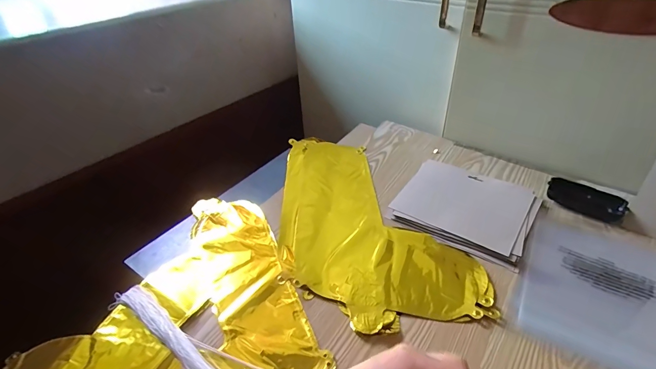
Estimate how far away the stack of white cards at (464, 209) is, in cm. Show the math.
Edge pixels: (390, 202), (522, 255)
Actual size ~ 23.8 cm
Apparent size = sqrt((522 - 390)**2 + (255 - 202)**2) = 142 px
Focal length ~ 350 px
Distance = focal length * actual size / apparent size = 350 * 23.8 / 142 = 58.7 cm
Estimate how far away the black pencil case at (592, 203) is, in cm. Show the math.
Edge pixels: (547, 187), (625, 214)
Actual size ~ 13.6 cm
Apparent size = sqrt((625 - 547)**2 + (214 - 187)**2) = 83 px
Distance = focal length * actual size / apparent size = 350 * 13.6 / 83 = 57.3 cm
